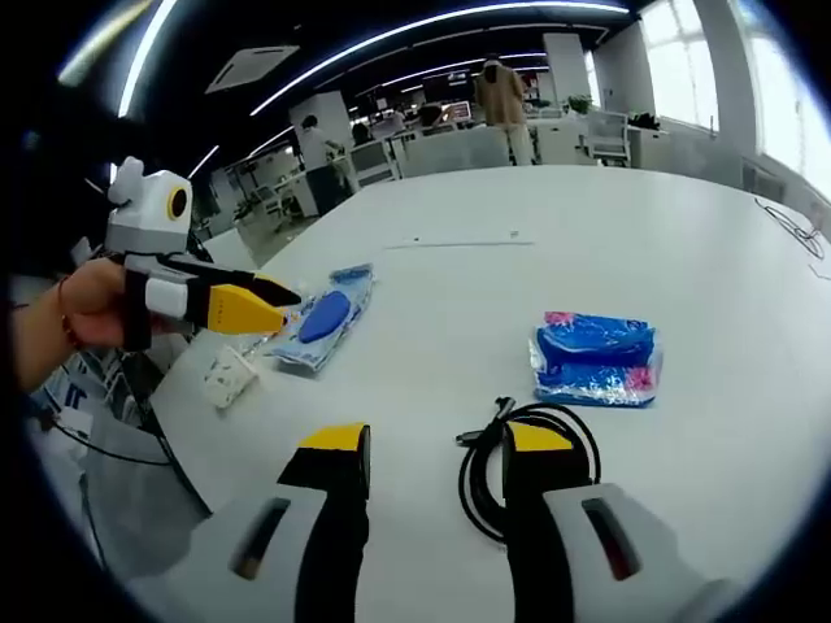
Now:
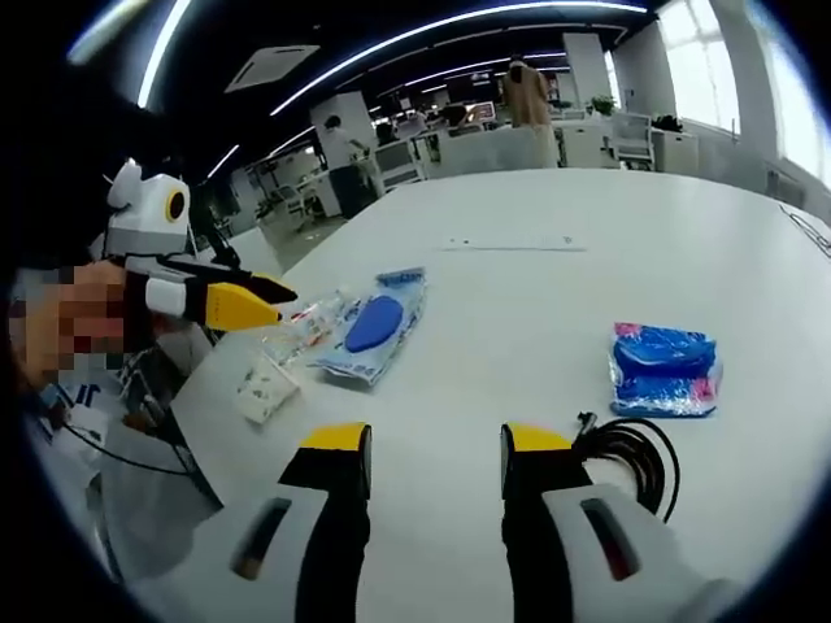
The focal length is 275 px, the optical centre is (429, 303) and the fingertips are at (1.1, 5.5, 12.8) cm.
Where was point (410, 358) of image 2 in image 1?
[354, 348]
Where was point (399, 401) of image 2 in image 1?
[343, 387]
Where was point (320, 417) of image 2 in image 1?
[273, 401]
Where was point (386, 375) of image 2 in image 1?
[330, 363]
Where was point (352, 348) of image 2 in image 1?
[304, 339]
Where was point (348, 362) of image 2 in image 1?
[298, 351]
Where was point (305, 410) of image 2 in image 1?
[264, 397]
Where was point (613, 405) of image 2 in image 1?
[536, 391]
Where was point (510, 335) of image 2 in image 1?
[444, 325]
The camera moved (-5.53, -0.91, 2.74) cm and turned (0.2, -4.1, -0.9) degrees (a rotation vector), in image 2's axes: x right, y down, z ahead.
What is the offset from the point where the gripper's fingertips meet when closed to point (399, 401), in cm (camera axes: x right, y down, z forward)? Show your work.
Match in image 1: (343, 387)
Lens distortion: too large to triangulate
Estimated depth ≈ 28.9 cm
Right of the camera ≈ -3.3 cm
Down from the camera ≈ 10.9 cm
From the fingertips = (right, down, depth) - fingertips = (-3.3, 10.9, 28.9) - (1.1, 5.5, 12.8) = (-4.4, 5.4, 16.1) cm
Between the fingers? no
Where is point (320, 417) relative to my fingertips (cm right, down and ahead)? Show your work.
Match in image 1: (273, 401)
Lens distortion: too large to triangulate
Estimated depth ≈ 29.6 cm
Right of the camera ≈ -13.4 cm
Down from the camera ≈ 14.0 cm
From the fingertips = (right, down, depth) - fingertips = (-13.4, 14.0, 29.6) - (1.1, 5.5, 12.8) = (-14.5, 8.5, 16.8) cm
Between the fingers? no
